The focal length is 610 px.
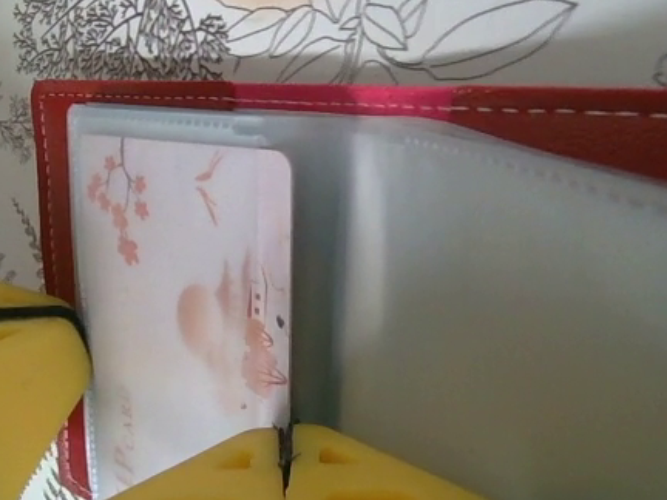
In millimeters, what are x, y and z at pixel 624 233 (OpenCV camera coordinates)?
(32, -2, 70)

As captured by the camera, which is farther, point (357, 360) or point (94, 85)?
point (94, 85)

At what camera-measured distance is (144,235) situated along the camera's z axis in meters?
0.105

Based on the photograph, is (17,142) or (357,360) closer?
(357,360)

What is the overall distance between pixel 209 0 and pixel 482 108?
0.060m

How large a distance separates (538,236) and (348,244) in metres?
0.027

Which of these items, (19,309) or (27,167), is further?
(27,167)

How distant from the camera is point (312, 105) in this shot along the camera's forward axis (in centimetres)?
9.3

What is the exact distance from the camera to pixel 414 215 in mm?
83

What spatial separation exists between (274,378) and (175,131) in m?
0.043

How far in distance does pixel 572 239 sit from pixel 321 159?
36mm

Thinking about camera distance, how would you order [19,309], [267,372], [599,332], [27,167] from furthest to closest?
[27,167]
[19,309]
[267,372]
[599,332]

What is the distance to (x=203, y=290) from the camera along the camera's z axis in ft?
0.321

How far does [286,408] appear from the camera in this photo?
9.2 cm

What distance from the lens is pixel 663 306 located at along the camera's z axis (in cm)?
6.8

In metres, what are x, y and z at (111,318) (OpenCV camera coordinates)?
(-0.044, 0.014, 0.117)

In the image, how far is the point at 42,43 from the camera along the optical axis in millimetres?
144

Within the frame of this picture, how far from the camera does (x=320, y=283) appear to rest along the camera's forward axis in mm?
91

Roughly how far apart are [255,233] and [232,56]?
0.127ft

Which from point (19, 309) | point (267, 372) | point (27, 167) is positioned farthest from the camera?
point (27, 167)

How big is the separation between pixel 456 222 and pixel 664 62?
0.097 ft

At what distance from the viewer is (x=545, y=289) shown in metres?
0.074

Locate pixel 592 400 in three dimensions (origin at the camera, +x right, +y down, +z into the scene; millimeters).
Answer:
(30, 17, 73)
